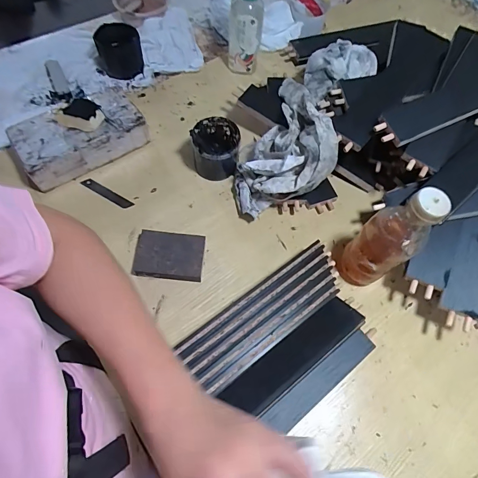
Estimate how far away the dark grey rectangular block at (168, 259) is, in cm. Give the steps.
Edges: (134, 252), (203, 259)
Real size: about 10.5 cm
Size in pixels = sqrt((203 - 134)^2 + (259 - 252)^2) = 69 px
Focal length: about 350 px
Distance = focal length * real size / size in pixels = 350 * 10.5 / 69 = 53.3 cm
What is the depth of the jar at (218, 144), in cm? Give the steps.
Edges: (215, 116), (215, 181)
Real size: about 11.0 cm
Size in pixels = 181 - 116 = 65 px
Distance = focal length * real size / size in pixels = 350 * 11.0 / 65 = 59.2 cm
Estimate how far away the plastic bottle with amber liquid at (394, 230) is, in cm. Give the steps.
Edges: (340, 275), (447, 195)
Real size: about 18.2 cm
Size in pixels = sqrt((447 - 340)^2 + (275 - 195)^2) = 134 px
Distance = focal length * real size / size in pixels = 350 * 18.2 / 134 = 47.5 cm
